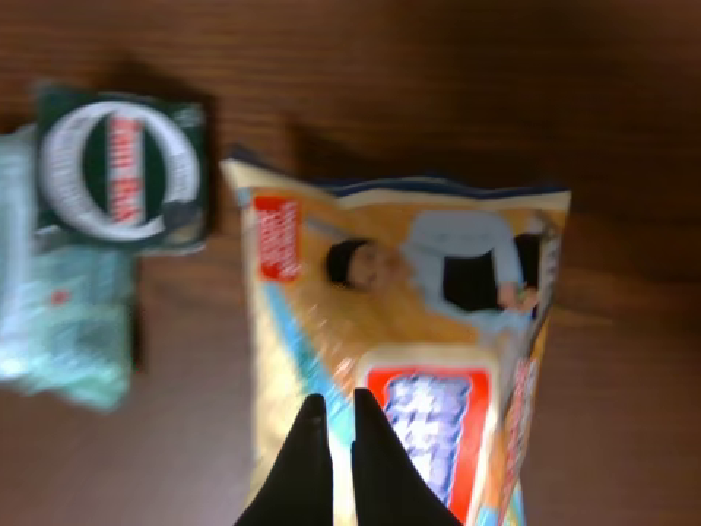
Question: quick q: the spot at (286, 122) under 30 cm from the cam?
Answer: Yep

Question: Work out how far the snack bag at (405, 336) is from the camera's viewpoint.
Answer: Roughly 15.5 cm

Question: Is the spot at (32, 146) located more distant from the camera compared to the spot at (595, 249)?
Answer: Nope

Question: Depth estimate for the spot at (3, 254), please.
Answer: Roughly 17.7 cm

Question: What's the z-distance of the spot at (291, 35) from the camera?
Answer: Roughly 22.4 cm

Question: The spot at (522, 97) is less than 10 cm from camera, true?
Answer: Nope

